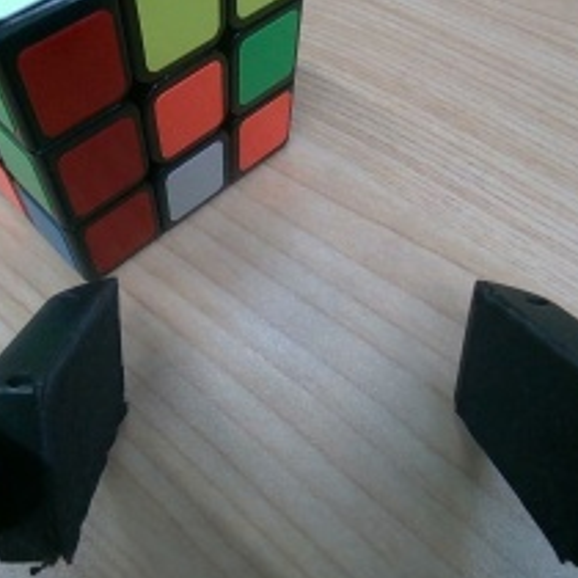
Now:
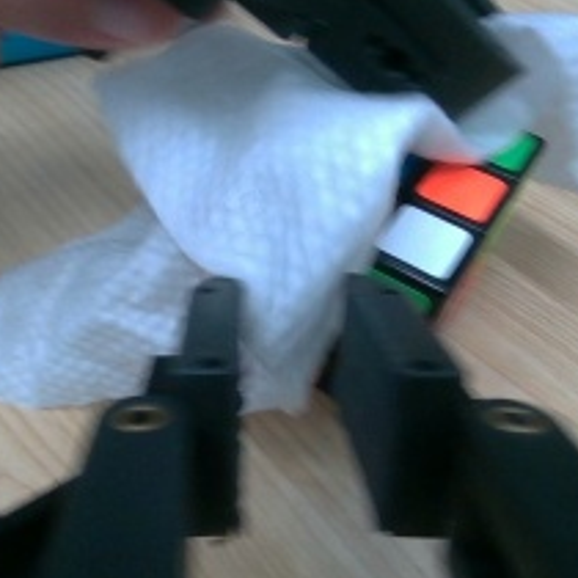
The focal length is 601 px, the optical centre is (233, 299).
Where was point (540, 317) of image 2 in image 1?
[362, 118]
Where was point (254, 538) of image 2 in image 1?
out of view
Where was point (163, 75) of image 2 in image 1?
out of view
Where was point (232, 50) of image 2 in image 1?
out of view
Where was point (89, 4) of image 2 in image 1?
out of view
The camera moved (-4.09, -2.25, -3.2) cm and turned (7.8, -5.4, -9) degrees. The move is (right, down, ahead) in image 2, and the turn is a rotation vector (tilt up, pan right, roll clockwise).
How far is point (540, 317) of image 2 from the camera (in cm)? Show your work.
Same point in image 1: (362, 118)
Lens distortion: small
Corrected for the turn = (362, 118) rotated by (-7.8, 5.4, 9) degrees = (438, 227)
Parallax in x = 438 - 540 = -102 px
Pixels from centre = 438 - 233 = 205 px
Depth = (focal length × move right - pixels from centre × move ahead) / parallax = (601 × (-4.09) - 205 × (-3.2)) / (-102) = (-2458.09 - (-656)) / (-102) = -1802.09 / (-102) = 17.7 cm
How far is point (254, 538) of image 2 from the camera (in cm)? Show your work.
Same point in image 1: out of view, so can't triangulate
Depth by eye ≈ 13.5 cm
